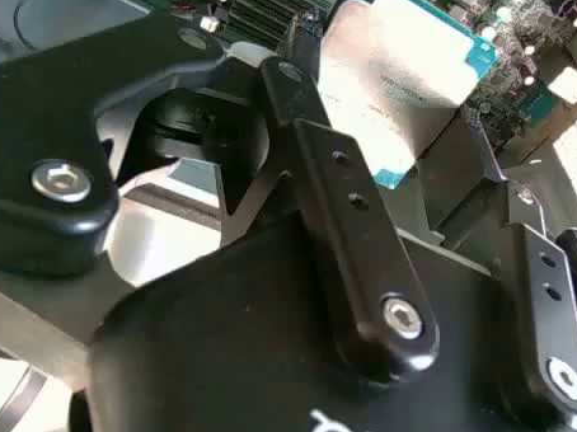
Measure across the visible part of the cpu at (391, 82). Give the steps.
Physical size ≈ 4.1 cm
Edge pixels: (328, 32), (444, 125)
Size in pixels = √((444 - 328)² + (125 - 32)²) = 149 px
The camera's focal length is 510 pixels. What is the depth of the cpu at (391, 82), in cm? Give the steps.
Depth = focal length × physical size / size in pixels = 510 × 4.1 / 149 = 14.0 cm
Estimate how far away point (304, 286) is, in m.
0.066
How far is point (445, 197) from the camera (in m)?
0.129
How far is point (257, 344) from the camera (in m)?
0.057
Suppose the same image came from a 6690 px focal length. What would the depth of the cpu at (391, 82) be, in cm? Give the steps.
Depth = focal length × physical size / size in pixels = 6690 × 4.1 / 149 = 184.1 cm
